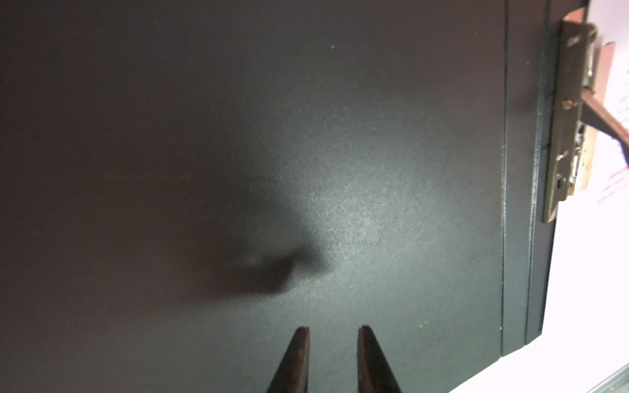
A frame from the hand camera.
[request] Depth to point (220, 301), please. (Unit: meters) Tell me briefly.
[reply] Maybe 0.10 m.
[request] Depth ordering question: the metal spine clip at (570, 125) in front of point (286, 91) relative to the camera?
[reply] no
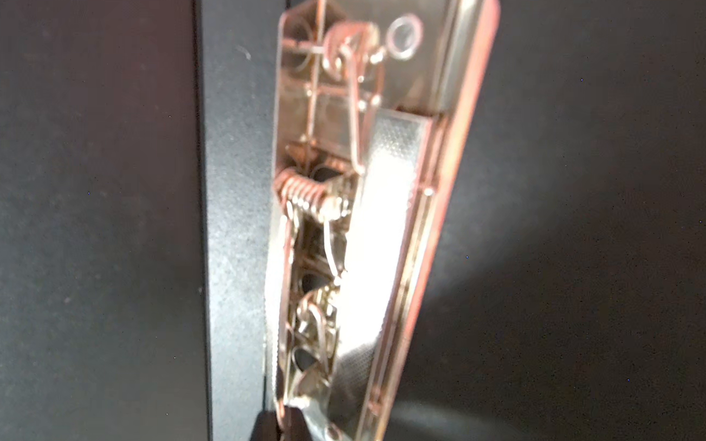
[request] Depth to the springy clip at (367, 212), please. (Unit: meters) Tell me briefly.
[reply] Maybe 0.07 m.
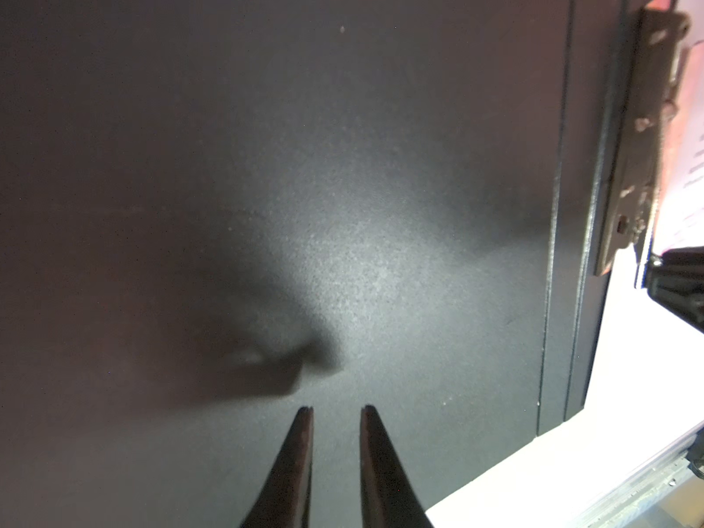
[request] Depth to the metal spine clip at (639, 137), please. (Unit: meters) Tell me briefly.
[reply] Maybe 0.12 m.
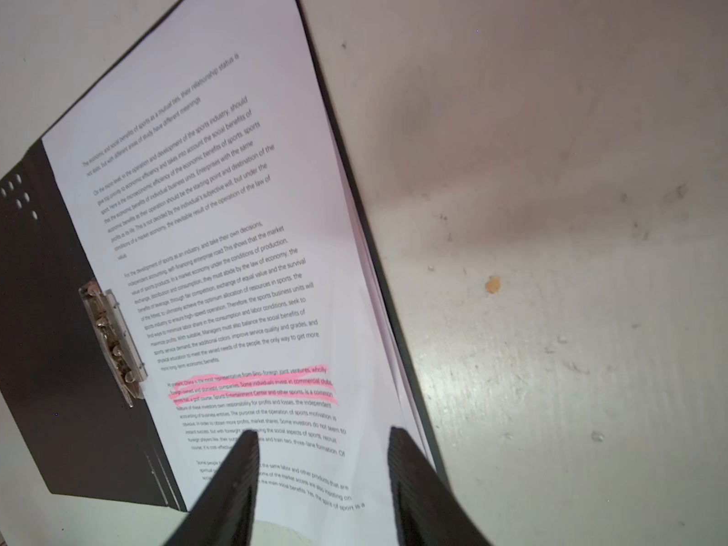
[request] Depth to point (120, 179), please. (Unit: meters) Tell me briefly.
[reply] Maybe 0.19 m.
